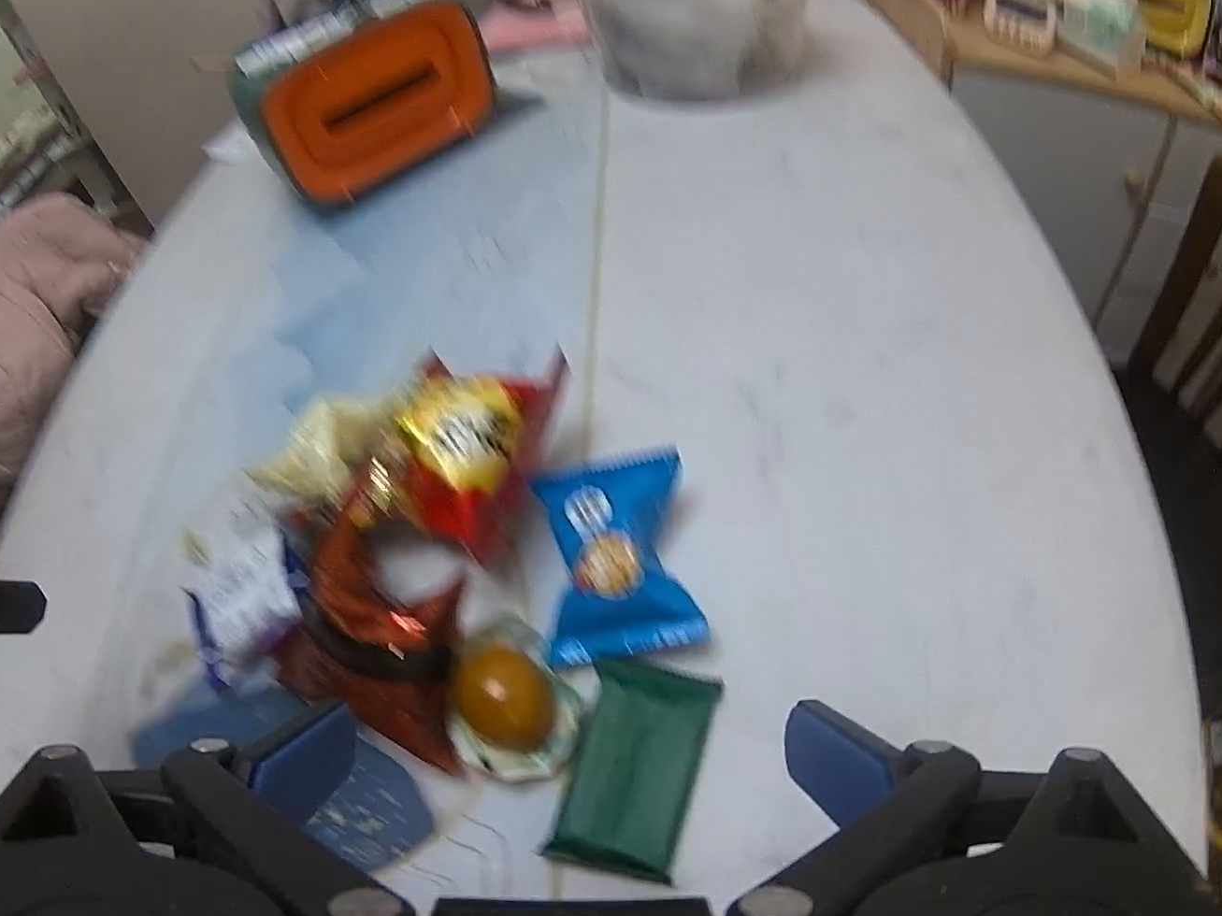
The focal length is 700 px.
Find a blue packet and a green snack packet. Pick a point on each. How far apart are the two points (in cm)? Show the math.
Blue packet: at (622, 607), depth ≈ 28.1 cm
Green snack packet: at (637, 758), depth ≈ 26.7 cm
Gap in the image plane ≈ 6.0 cm
Depth gap = 28.1 - 26.7 = 1.4 cm
Straight-line distance = √(gap in the image plane² + depth gap²) = √(6.0² + 1.4²) = 6.2 cm
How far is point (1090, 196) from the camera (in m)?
0.551
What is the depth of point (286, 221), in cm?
52.9
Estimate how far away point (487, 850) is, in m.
0.270
